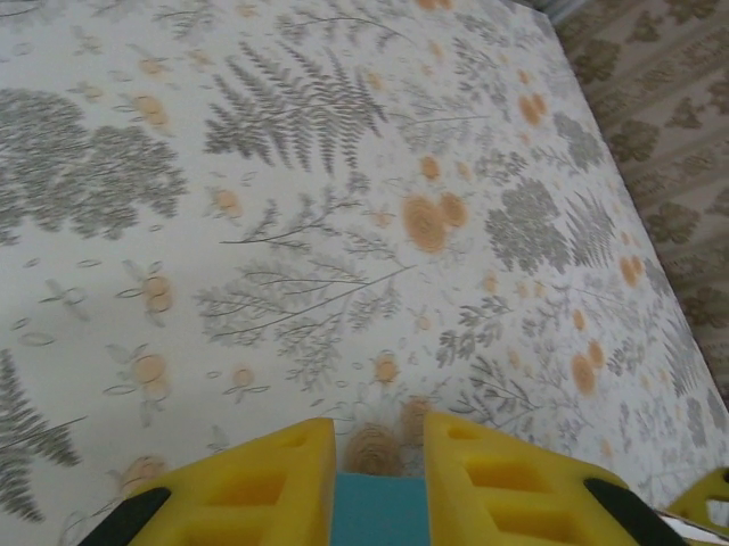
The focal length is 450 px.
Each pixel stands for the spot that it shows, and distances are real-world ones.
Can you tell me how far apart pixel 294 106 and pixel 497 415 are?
0.842ft

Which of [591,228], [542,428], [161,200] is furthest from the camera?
[591,228]

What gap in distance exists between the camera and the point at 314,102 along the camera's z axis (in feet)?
0.990

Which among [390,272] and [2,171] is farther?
[390,272]

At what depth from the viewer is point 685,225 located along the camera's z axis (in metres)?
0.665

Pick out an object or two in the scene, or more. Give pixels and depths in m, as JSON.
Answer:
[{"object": "box", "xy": [379, 512], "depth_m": 0.176}]

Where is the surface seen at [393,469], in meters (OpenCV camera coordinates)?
(0.014, 0.111, 0.250)

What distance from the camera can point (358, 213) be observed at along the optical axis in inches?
11.62

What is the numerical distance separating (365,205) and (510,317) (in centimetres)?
16.0

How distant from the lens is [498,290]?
368 mm

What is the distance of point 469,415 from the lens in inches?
11.87

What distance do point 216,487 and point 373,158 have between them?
279 millimetres

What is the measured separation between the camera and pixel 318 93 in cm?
30.7

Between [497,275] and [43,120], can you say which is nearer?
[43,120]

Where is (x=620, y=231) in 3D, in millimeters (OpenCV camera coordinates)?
(335, -56, 586)

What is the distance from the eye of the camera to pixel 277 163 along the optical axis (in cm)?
26.6

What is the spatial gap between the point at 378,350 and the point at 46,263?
17.2 centimetres

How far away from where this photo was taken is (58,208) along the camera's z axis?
186 millimetres
